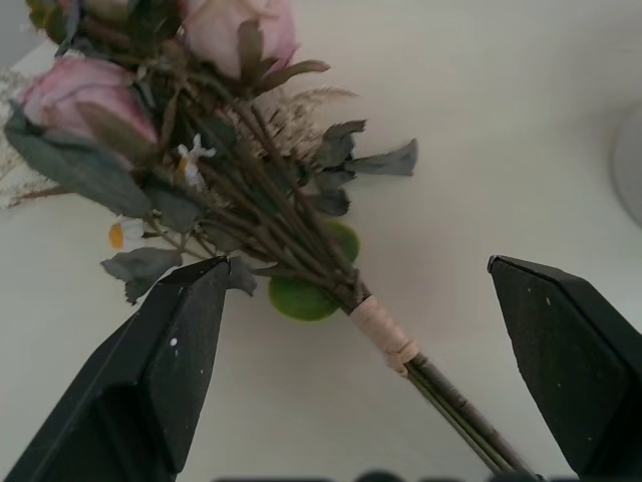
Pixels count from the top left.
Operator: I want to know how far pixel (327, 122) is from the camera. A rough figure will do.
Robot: 20 cm
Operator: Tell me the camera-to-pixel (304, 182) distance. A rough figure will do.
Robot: 19 cm
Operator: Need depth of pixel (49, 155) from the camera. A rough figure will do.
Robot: 13 cm
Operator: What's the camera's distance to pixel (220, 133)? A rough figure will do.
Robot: 15 cm
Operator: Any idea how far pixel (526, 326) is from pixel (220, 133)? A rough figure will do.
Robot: 12 cm
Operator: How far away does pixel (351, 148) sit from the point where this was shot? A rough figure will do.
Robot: 19 cm
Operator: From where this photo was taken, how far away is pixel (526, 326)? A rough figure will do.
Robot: 9 cm
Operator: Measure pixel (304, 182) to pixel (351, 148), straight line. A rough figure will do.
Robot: 3 cm
